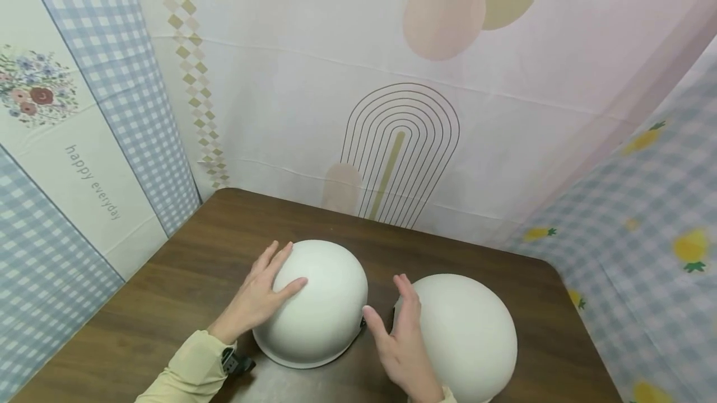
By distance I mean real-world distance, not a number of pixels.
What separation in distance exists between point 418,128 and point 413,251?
0.364m

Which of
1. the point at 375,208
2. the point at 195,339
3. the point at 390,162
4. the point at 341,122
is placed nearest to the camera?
the point at 195,339

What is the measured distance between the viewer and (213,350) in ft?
1.137

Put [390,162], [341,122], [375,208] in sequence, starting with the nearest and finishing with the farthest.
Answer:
1. [341,122]
2. [390,162]
3. [375,208]

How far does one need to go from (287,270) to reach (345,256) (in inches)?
4.56

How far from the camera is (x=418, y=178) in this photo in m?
0.656

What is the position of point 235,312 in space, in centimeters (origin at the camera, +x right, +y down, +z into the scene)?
(-17.3, 17.6, 38.3)

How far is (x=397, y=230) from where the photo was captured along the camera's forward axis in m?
0.772

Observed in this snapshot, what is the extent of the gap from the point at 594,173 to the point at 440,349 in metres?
0.531

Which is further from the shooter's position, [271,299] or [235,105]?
[235,105]

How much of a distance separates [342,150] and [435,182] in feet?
0.795

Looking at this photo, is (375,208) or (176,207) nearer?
(176,207)

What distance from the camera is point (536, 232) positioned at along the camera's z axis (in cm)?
71.5

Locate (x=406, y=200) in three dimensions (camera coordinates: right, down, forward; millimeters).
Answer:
(133, -3, 712)

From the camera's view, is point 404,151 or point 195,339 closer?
point 195,339

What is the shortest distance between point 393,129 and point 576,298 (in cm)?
65.8

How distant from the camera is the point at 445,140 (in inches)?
22.63

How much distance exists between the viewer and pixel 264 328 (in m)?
0.442

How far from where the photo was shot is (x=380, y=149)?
62.0 cm

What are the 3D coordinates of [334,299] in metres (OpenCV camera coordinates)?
(-0.037, 0.186, 0.461)

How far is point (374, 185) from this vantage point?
2.270 ft

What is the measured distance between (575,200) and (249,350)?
778 millimetres

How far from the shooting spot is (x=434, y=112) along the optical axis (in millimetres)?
539
